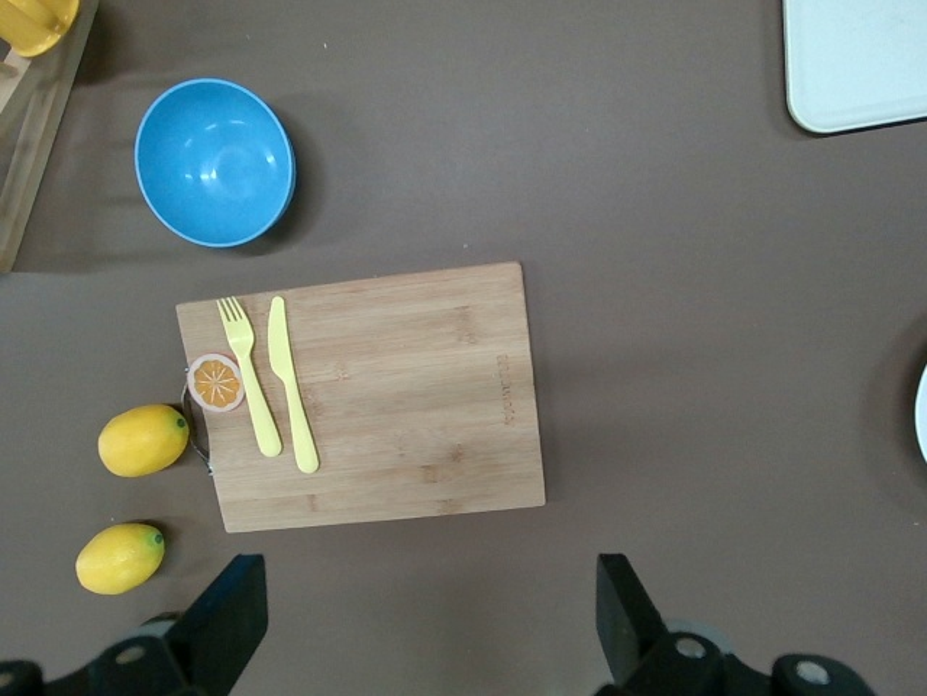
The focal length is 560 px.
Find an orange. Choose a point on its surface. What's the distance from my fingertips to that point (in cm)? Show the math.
Where the fingertips would meet: at (432, 566), depth ≈ 16.4 cm
Orange: at (213, 377), depth ≈ 54.0 cm
Forward = object depth - fingertip depth = 54.0 - 16.4 = 37.6 cm
Right of the fingertips ≈ -23.5 cm
Down from the fingertips ≈ -4.0 cm
Distance = sqrt(forward^2 + right^2 + down^2) = sqrt(37.6^2 + (-23.5)^2 + (-4.0)^2) = 44.5 cm
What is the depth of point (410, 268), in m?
0.527
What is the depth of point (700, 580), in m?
0.569
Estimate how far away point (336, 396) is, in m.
0.541
